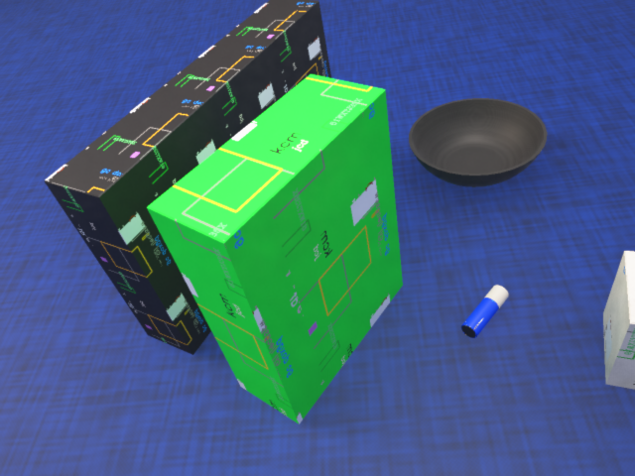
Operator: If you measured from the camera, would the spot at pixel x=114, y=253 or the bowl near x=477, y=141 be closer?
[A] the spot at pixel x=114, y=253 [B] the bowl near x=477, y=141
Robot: A
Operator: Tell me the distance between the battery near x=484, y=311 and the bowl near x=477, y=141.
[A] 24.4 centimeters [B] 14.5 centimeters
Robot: A
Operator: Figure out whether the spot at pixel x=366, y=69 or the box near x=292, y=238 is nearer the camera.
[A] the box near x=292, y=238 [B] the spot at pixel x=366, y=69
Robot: A
